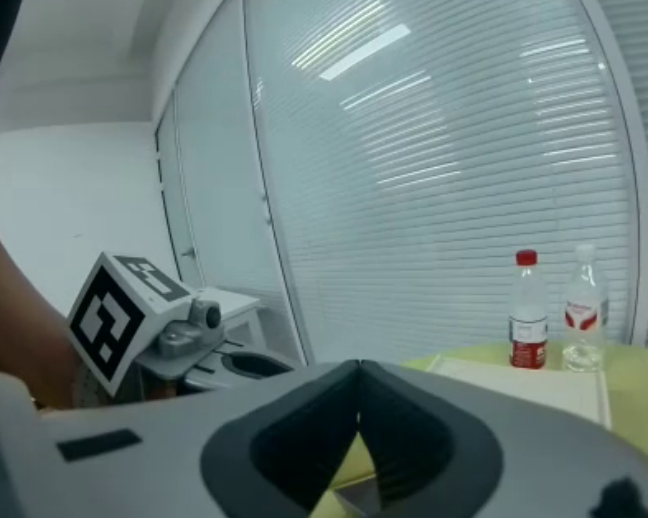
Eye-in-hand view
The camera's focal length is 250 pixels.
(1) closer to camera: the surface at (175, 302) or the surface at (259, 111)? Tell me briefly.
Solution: It's the surface at (175, 302).
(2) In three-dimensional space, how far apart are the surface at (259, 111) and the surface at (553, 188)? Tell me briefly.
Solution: Straight line: 106.0 centimetres.
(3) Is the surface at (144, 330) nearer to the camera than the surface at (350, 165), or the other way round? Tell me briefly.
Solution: The surface at (144, 330) is nearer.
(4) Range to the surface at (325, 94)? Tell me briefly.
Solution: It's 70.2 centimetres away.
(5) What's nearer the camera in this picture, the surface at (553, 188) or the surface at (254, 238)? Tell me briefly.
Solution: The surface at (553, 188), I think.
